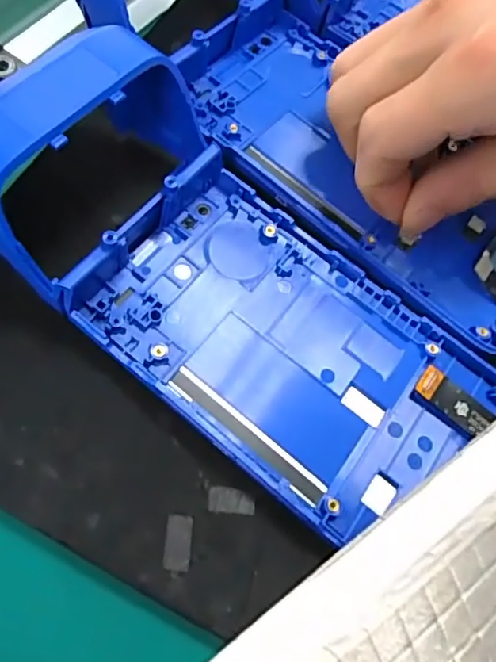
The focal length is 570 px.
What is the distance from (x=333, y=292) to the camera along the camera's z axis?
0.204 meters

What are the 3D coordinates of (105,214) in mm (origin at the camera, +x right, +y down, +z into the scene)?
(-53, -43, 208)

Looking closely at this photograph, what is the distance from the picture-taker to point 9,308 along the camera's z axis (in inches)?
7.40

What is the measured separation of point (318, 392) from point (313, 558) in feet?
0.160

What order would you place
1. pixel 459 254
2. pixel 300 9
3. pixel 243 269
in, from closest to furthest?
pixel 243 269 < pixel 459 254 < pixel 300 9

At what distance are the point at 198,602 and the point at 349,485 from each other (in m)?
0.055

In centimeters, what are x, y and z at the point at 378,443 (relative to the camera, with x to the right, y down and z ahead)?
(4.1, 3.5, 18.9)

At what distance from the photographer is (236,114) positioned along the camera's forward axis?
0.745ft

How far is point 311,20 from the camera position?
0.820 feet

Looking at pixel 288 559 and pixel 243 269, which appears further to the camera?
pixel 243 269

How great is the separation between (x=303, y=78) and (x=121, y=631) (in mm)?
218

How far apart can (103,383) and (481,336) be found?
0.131m

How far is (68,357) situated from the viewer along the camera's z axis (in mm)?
186

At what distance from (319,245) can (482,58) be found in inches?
3.12

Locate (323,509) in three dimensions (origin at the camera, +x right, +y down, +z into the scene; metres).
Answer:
(0.022, 0.052, 0.176)

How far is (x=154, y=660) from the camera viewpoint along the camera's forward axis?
173mm

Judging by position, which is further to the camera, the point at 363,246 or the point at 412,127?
the point at 363,246

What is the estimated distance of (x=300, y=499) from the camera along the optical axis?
0.177 meters

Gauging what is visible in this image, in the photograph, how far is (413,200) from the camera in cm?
20.4

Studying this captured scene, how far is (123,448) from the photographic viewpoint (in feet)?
0.586

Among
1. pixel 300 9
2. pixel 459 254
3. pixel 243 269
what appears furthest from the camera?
pixel 300 9

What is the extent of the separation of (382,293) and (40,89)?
13.2cm

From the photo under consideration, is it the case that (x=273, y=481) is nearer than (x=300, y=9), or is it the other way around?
(x=273, y=481)
